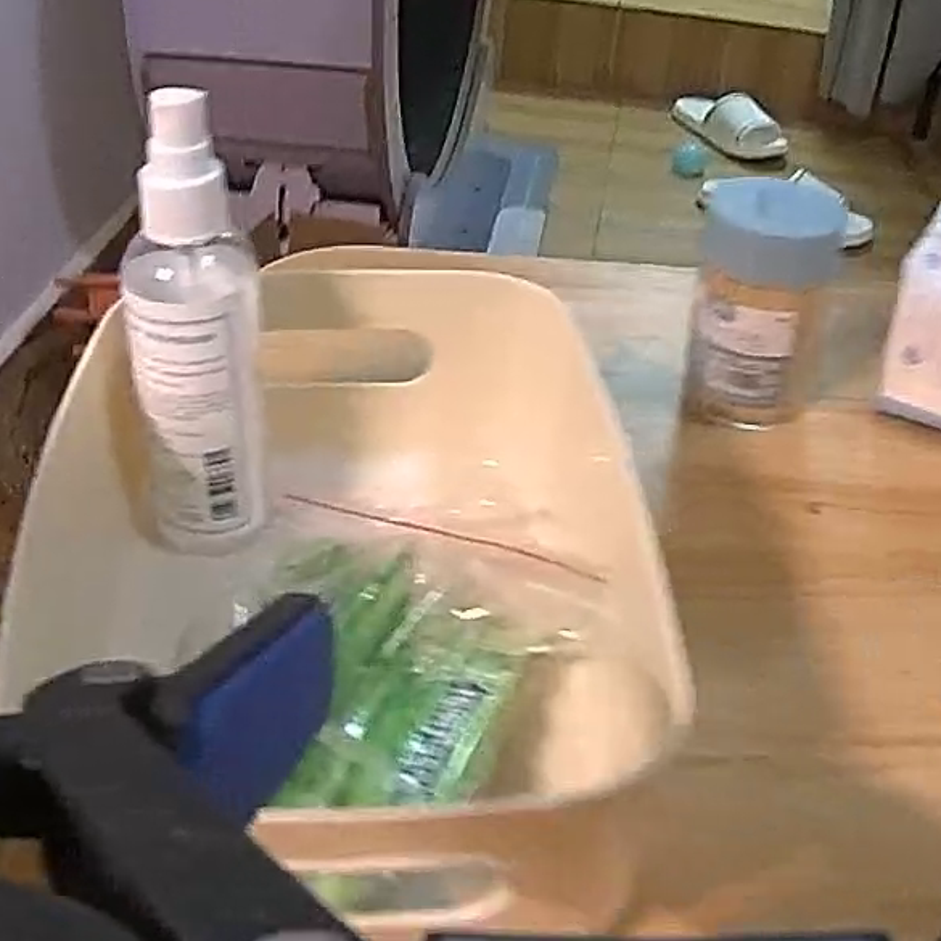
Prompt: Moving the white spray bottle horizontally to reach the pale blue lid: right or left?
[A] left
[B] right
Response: B

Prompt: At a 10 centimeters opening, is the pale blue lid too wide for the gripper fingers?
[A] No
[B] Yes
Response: A

